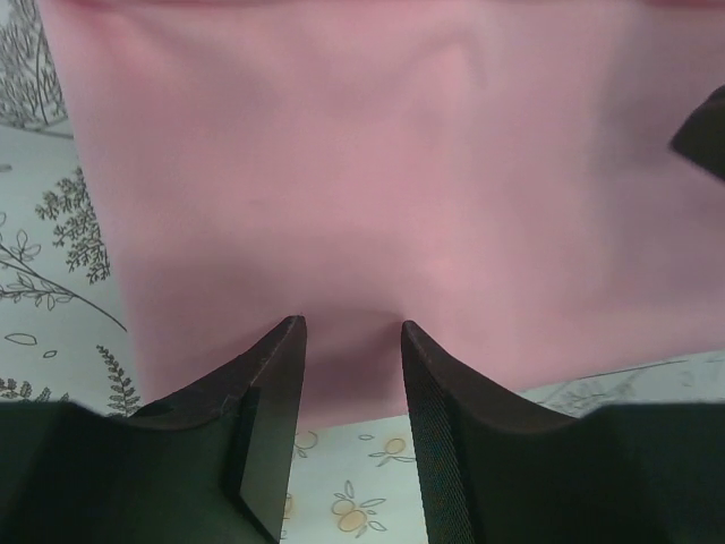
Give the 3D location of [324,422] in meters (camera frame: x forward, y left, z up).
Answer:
(0.169, 0.011, -0.055)

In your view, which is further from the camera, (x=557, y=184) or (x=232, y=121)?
(x=557, y=184)

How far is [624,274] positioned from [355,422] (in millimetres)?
116

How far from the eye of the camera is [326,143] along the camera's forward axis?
0.443ft

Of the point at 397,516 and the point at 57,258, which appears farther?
the point at 397,516

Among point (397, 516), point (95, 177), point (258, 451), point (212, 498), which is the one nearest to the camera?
point (212, 498)

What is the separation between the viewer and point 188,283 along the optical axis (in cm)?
14.1

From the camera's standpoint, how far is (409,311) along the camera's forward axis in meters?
0.157

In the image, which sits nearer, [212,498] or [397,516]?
[212,498]

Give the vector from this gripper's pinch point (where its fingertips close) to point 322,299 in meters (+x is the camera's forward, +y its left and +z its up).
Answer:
(0.001, 0.009, 0.010)

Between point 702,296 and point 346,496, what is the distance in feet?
0.549

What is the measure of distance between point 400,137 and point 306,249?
46 millimetres

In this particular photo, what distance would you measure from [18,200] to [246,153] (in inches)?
2.64

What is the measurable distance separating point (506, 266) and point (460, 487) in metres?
0.109

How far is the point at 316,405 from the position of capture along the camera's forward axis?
0.540ft

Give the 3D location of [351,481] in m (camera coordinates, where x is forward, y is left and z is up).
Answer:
(0.189, 0.001, -0.087)

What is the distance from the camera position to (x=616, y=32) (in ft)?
0.448

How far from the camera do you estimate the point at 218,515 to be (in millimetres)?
66

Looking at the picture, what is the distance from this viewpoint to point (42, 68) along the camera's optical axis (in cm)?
11.9

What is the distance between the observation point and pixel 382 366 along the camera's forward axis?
16.5cm

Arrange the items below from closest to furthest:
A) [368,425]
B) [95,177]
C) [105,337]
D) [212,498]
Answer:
[212,498] → [95,177] → [105,337] → [368,425]

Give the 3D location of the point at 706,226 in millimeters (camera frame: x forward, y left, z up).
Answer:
(164, -132, 19)

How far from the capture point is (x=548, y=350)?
0.172 metres

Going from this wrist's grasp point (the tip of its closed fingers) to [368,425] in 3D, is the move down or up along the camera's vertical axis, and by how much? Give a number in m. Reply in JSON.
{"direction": "down", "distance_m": 0.043}

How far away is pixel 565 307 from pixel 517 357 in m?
0.026

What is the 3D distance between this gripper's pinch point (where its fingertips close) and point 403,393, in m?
0.041

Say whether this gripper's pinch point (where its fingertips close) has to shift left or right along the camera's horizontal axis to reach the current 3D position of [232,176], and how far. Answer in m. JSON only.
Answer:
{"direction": "left", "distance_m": 0.035}
